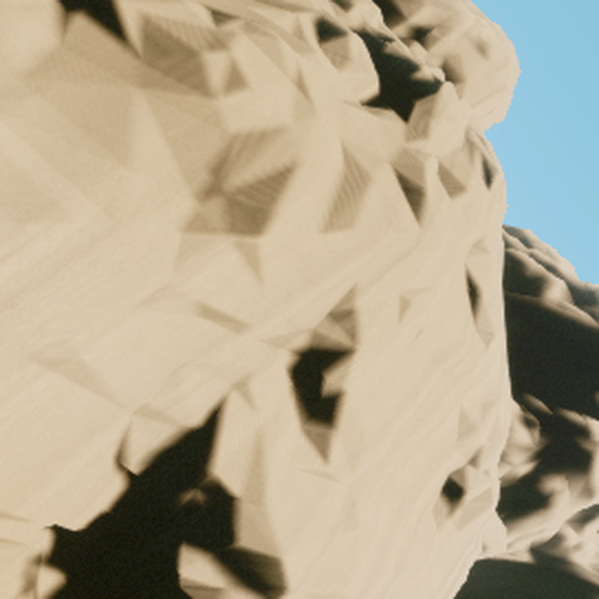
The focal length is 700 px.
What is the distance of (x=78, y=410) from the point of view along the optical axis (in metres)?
8.29

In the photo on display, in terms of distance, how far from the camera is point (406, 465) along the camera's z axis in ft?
43.9

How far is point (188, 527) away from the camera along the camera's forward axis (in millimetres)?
9887

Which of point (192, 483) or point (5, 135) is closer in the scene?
point (5, 135)

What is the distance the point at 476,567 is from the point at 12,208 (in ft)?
110

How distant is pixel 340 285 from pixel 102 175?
13.8ft

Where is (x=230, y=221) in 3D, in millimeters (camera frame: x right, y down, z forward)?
(-838, -846, 8607)

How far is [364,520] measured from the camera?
11.9 m

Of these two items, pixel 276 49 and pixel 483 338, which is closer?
pixel 276 49

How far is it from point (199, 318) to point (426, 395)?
5824 mm

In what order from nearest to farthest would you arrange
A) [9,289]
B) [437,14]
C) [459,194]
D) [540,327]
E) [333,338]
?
[9,289], [333,338], [459,194], [437,14], [540,327]

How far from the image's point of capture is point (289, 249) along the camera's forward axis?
29.9ft

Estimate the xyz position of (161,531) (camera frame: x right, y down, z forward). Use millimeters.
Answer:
(-2023, 3434, 9823)

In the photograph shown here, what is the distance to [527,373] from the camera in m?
31.4

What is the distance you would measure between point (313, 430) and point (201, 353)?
2755mm

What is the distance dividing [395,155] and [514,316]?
69.5ft

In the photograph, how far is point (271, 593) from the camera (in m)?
10.3

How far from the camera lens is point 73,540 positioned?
31.1 ft

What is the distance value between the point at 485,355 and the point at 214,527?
7246 millimetres

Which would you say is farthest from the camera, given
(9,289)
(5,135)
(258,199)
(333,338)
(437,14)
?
(437,14)

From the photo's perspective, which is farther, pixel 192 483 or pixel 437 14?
pixel 437 14

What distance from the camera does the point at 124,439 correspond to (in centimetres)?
944

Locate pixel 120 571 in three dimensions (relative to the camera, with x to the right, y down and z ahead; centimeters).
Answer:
(-271, 411, 990)
